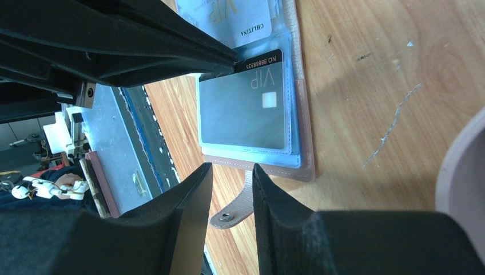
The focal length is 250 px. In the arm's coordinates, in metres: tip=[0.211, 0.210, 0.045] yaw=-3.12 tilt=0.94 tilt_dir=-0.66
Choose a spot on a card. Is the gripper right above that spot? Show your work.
Card: pixel (234, 20)
Going straight down, the gripper lands at: (251, 159)
Error right in the picture ≈ -0.016 m
Error up in the picture ≈ 0.084 m
Picture right, in the arm's axes = (cos(yaw), sin(yaw)) = (cos(-3.12), sin(-3.12)) = (-1.000, -0.022)
Picture up, in the arm's axes = (-sin(yaw), cos(yaw)) = (0.022, -1.000)
Move = error right * picture right + error up * picture up = -0.016 * (-1.000, -0.022) + 0.084 * (0.022, -1.000) = (0.018, -0.084) m
Goal = tip + move = (0.211, 0.210) + (0.018, -0.084) = (0.229, 0.126) m
Length of the move = sqrt(0.018^2 + (-0.084)^2) = 0.086 m
Lined up (within 0.02 m)? 0.086 >= 0.02, so no
